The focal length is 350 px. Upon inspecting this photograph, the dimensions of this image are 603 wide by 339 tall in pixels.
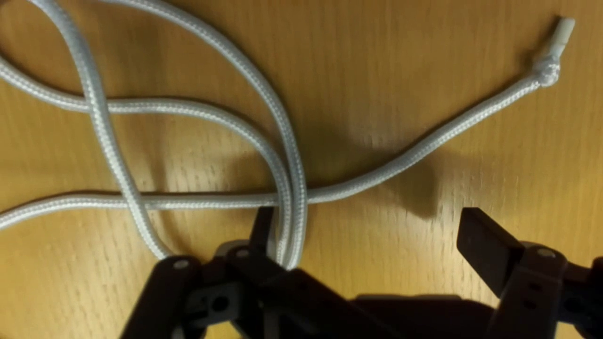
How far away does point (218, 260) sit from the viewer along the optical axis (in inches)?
4.66

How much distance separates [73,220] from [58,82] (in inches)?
2.55

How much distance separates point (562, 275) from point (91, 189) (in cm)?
18.9

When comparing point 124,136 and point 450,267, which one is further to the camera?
point 450,267

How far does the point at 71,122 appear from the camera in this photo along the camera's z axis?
15.5 cm

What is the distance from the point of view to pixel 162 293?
0.309 ft

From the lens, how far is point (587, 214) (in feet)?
0.62

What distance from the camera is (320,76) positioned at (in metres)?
0.16

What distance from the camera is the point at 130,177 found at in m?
0.15

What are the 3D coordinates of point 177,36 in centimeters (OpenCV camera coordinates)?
(-5.4, -5.8, 15.0)

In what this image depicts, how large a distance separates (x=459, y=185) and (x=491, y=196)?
0.76 inches

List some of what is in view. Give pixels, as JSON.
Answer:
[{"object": "paired strands", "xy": [285, 221]}]

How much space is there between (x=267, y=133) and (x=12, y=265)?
0.465 ft

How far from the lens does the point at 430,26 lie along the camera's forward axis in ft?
0.51

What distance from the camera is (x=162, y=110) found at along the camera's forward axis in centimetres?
15.5

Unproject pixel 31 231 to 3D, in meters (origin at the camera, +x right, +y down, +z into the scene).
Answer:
(-0.131, 0.029, 0.167)

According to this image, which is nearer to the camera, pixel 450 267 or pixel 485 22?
pixel 485 22
